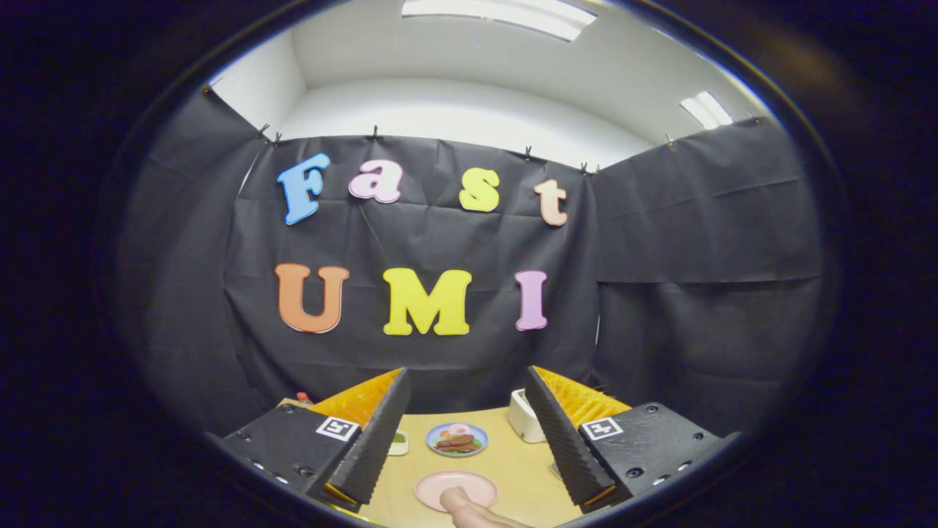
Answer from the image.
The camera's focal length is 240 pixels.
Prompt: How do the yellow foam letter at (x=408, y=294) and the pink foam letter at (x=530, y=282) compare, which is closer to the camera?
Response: the yellow foam letter

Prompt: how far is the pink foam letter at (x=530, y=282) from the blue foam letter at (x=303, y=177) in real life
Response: 46.0 in

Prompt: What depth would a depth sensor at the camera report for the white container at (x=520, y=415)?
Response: 24.7 in

